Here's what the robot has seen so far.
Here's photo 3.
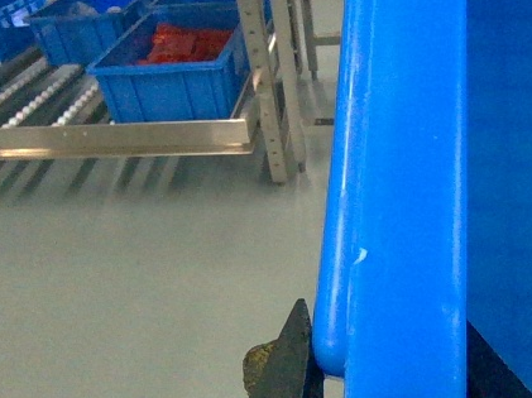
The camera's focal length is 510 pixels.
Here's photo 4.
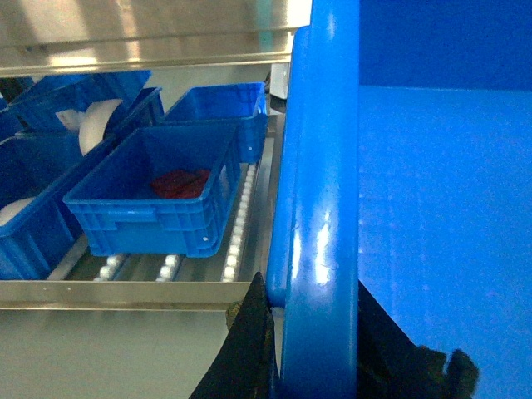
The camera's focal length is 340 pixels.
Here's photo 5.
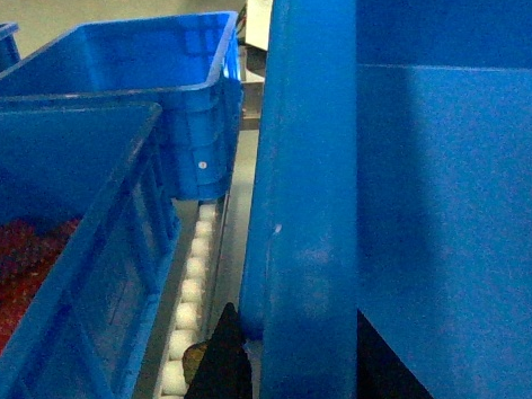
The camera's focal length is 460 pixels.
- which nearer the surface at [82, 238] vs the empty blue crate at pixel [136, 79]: surface at [82, 238]
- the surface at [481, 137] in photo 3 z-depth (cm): 23
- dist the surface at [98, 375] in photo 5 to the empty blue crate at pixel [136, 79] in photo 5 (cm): 73
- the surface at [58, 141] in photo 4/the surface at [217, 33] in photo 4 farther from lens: surface at [58, 141] in photo 4
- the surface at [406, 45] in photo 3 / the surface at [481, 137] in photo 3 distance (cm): 17
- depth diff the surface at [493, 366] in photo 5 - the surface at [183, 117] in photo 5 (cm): -33
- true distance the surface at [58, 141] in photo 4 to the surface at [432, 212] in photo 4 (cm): 118
